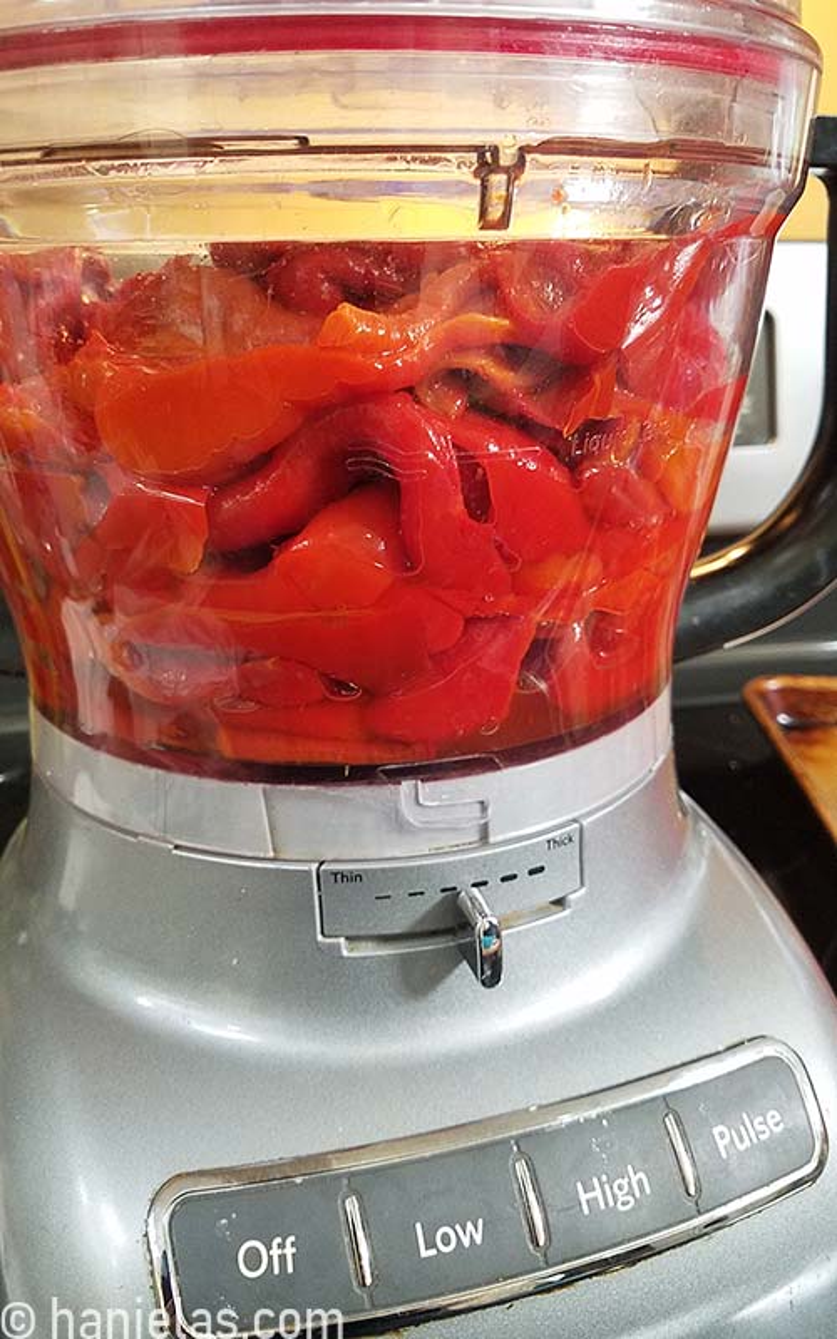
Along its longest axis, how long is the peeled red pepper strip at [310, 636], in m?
0.090 m
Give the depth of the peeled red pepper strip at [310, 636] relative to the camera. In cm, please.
48.3 cm
